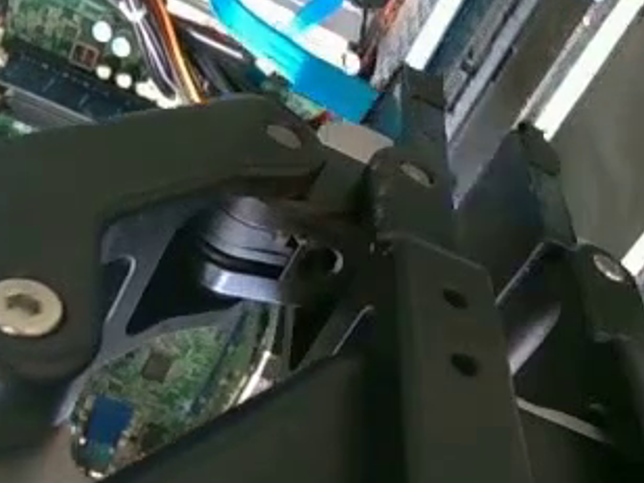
How do the disk near (475, 5) and pixel (168, 170) compare, which is closer to the camera?
=> Of pixel (168, 170) and the disk near (475, 5), the one nearer the lens is pixel (168, 170).
How do pixel (642, 61) and pixel (640, 318) compare, which is closer to the camera?
=> Of pixel (640, 318) and pixel (642, 61), the one nearer the lens is pixel (640, 318).
Looking at this photo, what's the depth of pixel (532, 371)? Give it in inches.
=> Relative to the camera, pixel (532, 371) sits at a depth of 4.8 in.
